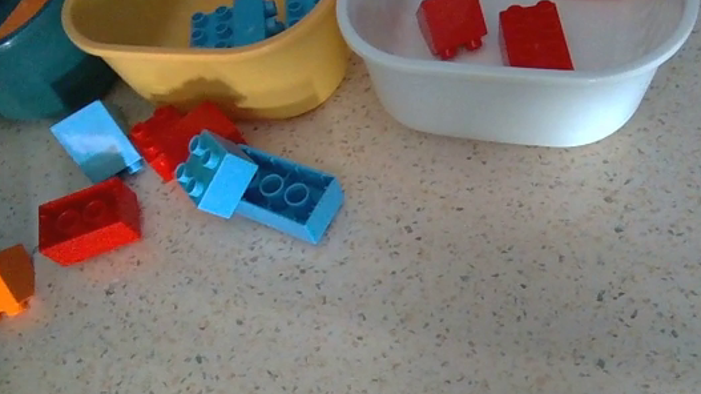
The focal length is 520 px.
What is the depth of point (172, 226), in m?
0.296
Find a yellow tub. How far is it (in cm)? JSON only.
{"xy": [230, 81], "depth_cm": 27.6}
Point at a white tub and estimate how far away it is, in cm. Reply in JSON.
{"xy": [523, 109], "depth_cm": 24.0}
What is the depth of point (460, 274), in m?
0.255
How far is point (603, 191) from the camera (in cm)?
26.1
